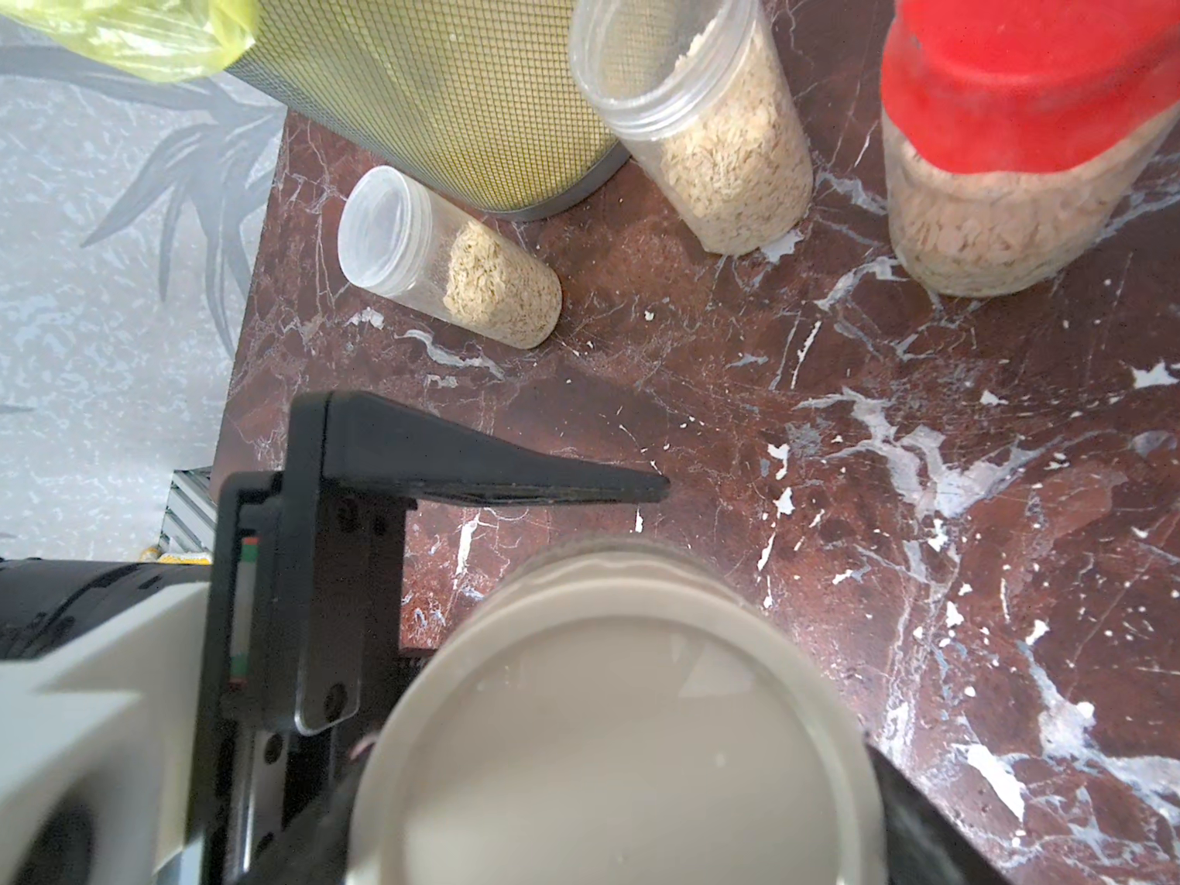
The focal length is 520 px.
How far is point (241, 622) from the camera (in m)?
0.118
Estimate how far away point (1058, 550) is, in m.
0.207
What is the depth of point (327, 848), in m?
0.071
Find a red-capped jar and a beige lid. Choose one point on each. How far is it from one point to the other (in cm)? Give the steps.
Red-capped jar: pixel (1031, 94), depth ≈ 11.5 cm
Beige lid: pixel (619, 769), depth ≈ 7.9 cm
Gap across the image ≈ 15.0 cm
Depth gap = 11.5 − 7.9 = 3.6 cm
Total distance = √(gap across the image² + depth gap²) = √(15.0² + 3.6²) = 15.4 cm
